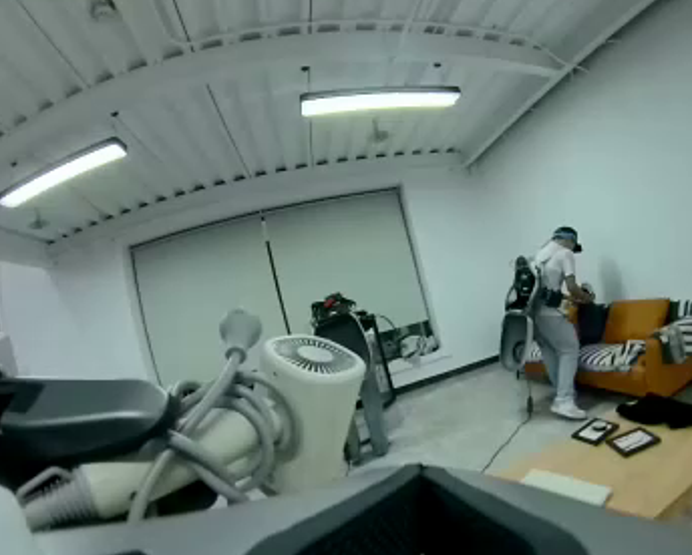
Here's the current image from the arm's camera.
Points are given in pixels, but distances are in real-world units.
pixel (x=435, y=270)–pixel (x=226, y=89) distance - 268 cm
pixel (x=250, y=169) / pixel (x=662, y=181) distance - 367 cm
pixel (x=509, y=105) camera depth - 253 cm
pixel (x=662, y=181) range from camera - 128 cm
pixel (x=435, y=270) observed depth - 346 cm
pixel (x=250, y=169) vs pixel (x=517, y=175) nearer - pixel (x=517, y=175)
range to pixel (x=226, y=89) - 208 cm
